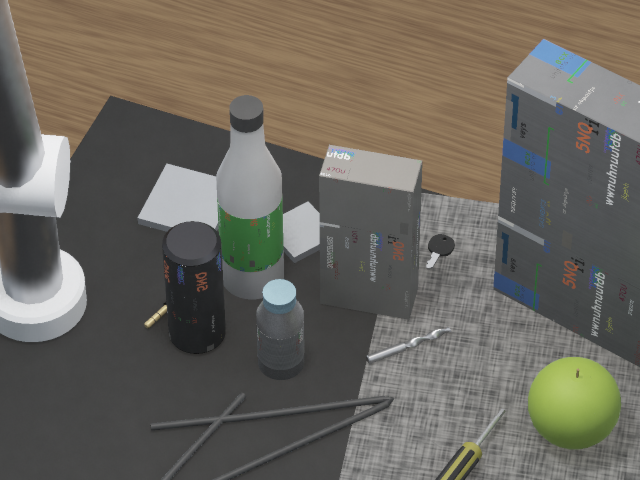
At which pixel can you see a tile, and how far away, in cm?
[301, 232], 259.4 cm

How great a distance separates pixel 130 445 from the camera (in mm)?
2441

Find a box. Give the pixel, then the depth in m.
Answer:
(369, 231), 2.451 m

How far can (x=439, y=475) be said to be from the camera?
239.3 centimetres

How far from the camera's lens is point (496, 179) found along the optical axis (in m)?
3.774

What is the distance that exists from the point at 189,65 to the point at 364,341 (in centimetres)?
146.6

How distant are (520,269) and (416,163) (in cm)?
16.5

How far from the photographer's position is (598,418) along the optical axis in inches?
93.91

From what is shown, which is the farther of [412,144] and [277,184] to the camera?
[412,144]

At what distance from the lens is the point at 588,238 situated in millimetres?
2416

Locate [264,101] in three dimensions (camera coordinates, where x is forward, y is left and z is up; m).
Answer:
(3.875, 0.079, 0.198)

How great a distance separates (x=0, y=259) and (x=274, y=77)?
146.5cm

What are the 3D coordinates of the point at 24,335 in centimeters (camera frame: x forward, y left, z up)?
(250.7, 27.4, -8.9)

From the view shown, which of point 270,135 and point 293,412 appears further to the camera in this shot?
point 270,135

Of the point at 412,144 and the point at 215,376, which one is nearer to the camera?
the point at 215,376

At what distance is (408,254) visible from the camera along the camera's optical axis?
2462 mm

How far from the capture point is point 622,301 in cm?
244.6

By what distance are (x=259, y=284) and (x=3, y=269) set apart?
0.240 meters

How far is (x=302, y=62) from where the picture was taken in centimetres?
392.5
